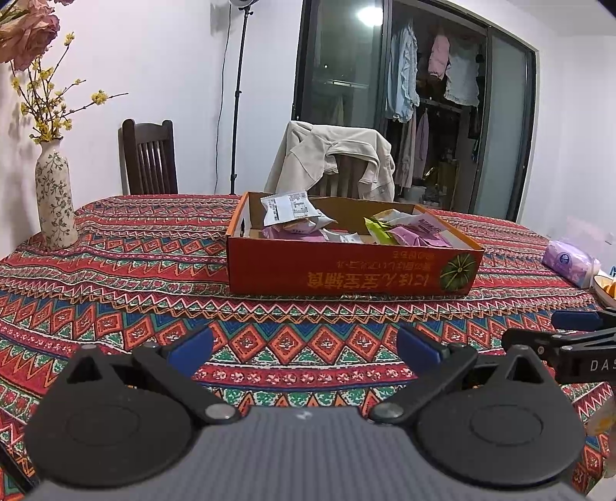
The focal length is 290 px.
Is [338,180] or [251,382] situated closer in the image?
[251,382]

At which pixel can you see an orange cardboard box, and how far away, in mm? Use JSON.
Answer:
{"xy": [347, 268], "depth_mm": 316}

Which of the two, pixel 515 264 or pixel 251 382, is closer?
pixel 251 382

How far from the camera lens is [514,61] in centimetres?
170.6

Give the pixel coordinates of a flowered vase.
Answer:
(54, 200)

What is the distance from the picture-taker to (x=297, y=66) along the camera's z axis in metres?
1.71

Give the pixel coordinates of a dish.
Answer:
(606, 287)

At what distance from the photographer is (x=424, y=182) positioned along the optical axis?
3742 mm

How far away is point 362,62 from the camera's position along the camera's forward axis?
1.81 metres

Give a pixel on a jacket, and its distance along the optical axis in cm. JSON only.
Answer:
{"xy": [307, 156], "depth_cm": 121.8}

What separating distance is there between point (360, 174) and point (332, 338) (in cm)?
113.4

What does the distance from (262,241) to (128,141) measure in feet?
2.45

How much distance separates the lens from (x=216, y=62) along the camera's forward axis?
145.4cm

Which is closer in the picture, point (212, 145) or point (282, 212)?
point (282, 212)

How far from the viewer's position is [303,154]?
1.21 metres

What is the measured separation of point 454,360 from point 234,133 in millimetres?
1897

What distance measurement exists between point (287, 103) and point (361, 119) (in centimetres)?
60.6

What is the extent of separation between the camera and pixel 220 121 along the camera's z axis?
1.64 metres

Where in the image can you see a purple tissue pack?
[570, 262]

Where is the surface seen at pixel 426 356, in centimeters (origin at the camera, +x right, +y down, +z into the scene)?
(4.8, 4.0, 10.2)

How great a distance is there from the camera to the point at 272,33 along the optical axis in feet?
4.95

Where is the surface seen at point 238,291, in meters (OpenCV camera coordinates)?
(-0.075, 0.040, 0.318)
